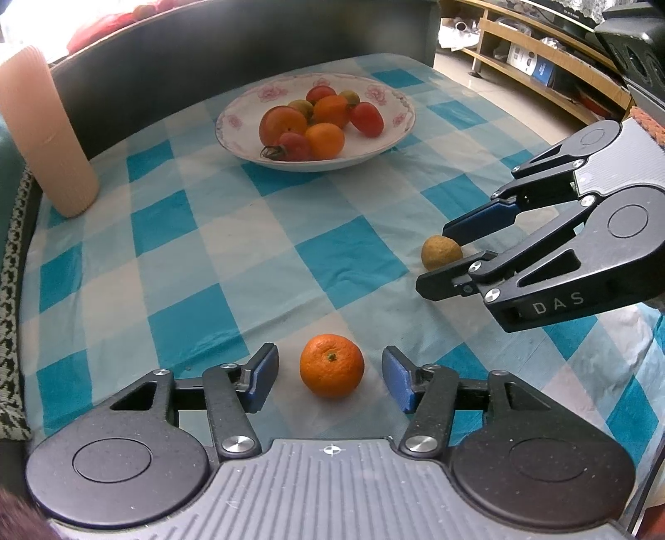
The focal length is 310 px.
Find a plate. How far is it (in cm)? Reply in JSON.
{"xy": [236, 128], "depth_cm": 25.4}
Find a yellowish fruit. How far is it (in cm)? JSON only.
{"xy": [439, 252], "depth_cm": 17.6}
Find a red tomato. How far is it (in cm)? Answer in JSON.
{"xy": [365, 117], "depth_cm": 24.2}
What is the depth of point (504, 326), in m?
0.112
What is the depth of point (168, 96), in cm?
28.6
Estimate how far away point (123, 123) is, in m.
0.276
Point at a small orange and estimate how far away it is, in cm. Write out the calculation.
Pixel: (331, 360)
Edges: (300, 365), (363, 365)
Size in pixels = 363 − 300 = 63 px
Physical size ≈ 3.0 cm
Depth = focal length × physical size / size in pixels = 310 × 3.0 / 63 = 14.8 cm
